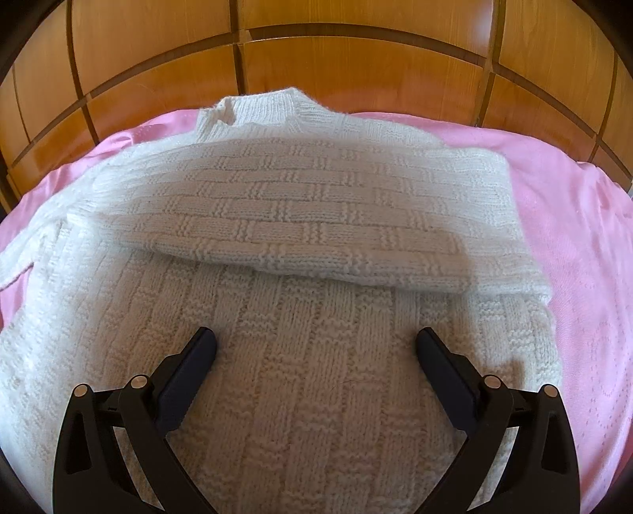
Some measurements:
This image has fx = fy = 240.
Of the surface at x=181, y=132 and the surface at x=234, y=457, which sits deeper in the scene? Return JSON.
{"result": "surface at x=181, y=132"}
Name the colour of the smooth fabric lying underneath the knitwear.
It is pink.
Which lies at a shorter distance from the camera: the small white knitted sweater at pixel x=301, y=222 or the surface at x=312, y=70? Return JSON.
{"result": "small white knitted sweater at pixel x=301, y=222"}
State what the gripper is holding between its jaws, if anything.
The jaws are open and don't appear to be gripping anything.
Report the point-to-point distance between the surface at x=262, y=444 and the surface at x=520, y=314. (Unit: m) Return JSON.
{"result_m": 0.14}
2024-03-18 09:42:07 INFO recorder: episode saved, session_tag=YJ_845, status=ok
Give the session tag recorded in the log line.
The session tag is YJ_845.
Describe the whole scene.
A cream-white knitted garment lies partly folded on top of a pink cloth, which rests on a brown wooden-looking surface with dark lines. Two black gripper jaws reach in from the bottom of the view, which is curved by a wide-angle lens.
